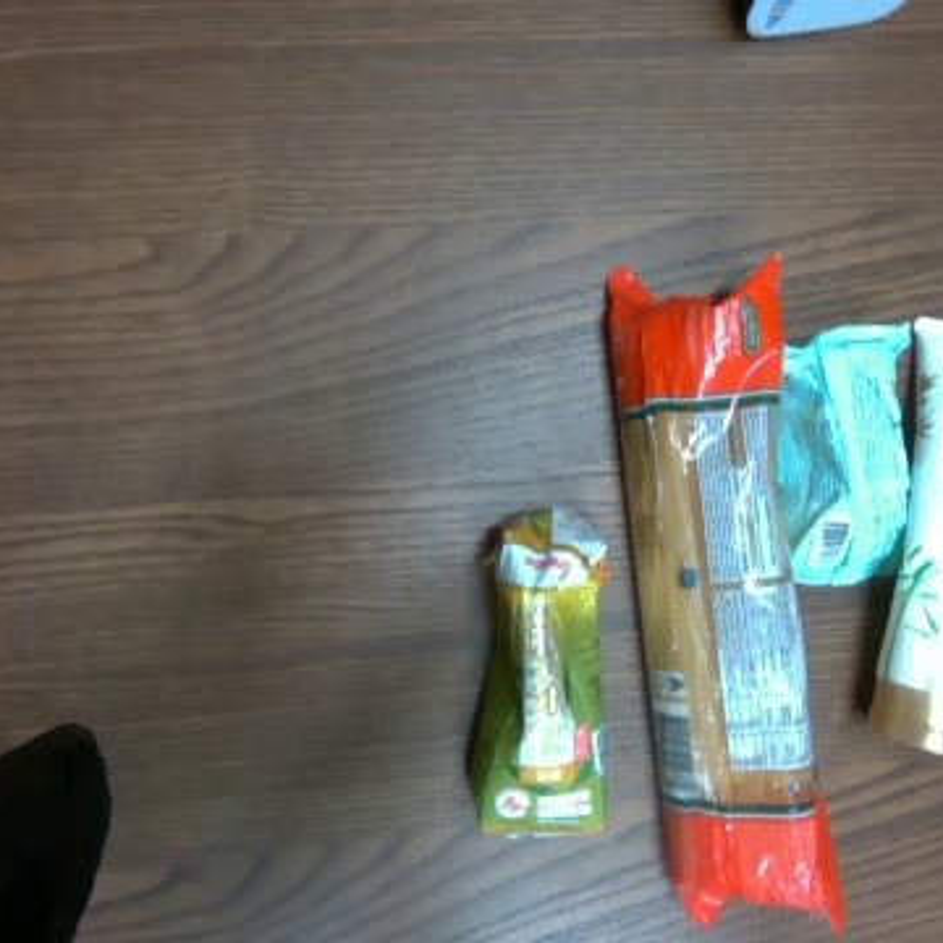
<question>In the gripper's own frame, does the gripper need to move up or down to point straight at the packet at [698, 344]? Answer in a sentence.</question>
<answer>To aim directly at the packet at [698, 344], the end effector must shift, in its own frame, down.</answer>
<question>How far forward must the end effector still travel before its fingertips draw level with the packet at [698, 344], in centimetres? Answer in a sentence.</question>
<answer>Projected onto the approach axis, the distance from the fingertips to the packet at [698, 344] comes to 29 centimetres.</answer>
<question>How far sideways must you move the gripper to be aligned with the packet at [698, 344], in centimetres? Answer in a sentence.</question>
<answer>Laterally, the packet at [698, 344] lies away from the gripper tips by 7 centimetres right.</answer>
